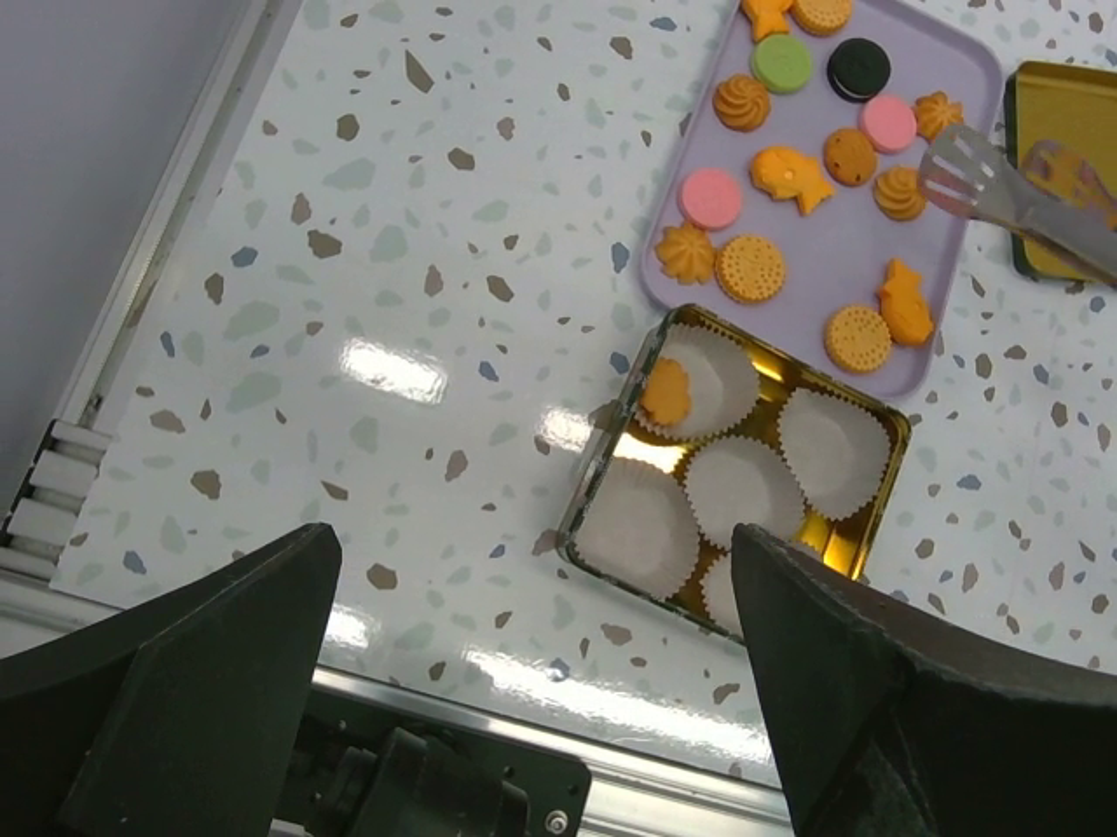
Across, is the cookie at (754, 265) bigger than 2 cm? Yes.
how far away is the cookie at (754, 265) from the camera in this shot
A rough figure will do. Depth: 0.46 m.
